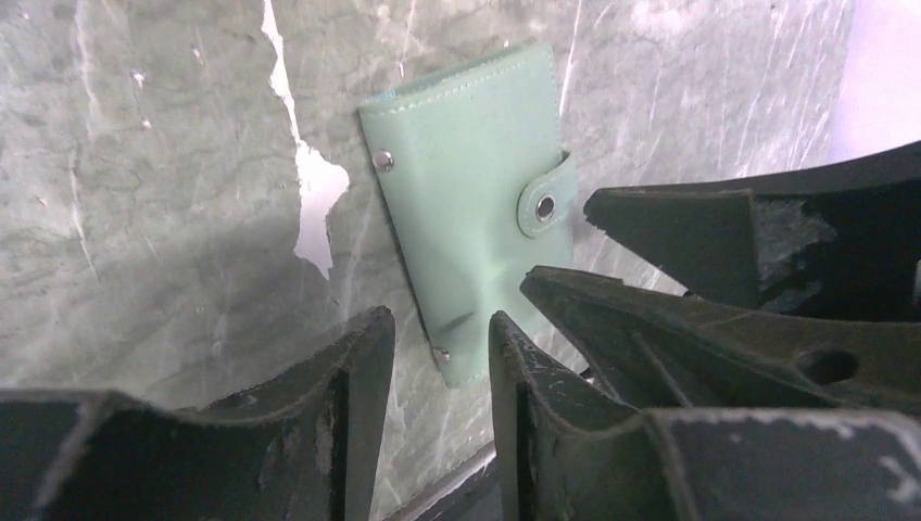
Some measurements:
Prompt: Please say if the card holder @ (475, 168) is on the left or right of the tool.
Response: right

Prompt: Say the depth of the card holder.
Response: roughly 14.8 cm

